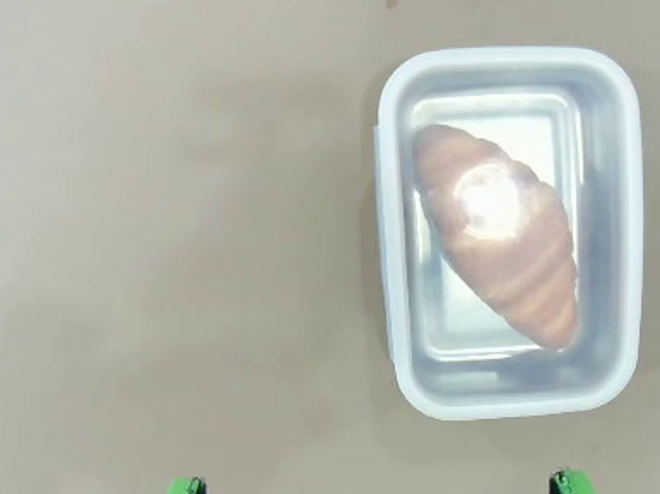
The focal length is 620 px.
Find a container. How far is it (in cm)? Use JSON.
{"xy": [558, 106], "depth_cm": 33.5}
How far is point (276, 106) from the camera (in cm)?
34.5
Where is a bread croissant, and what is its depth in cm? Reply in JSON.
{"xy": [498, 217], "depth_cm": 31.0}
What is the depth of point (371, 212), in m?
0.360
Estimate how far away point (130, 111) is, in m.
0.349
